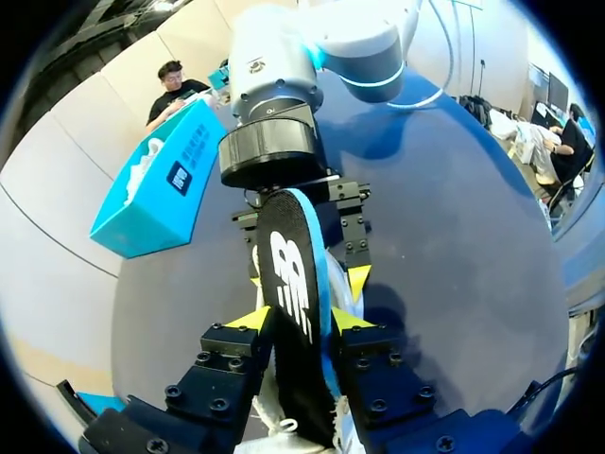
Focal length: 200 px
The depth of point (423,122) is 30 centimeters.
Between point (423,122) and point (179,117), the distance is 62 centimeters.
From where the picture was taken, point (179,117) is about 43 centimeters away.
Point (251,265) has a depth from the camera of 19 centimeters.
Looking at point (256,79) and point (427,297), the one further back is point (427,297).
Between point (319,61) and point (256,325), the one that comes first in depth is point (256,325).
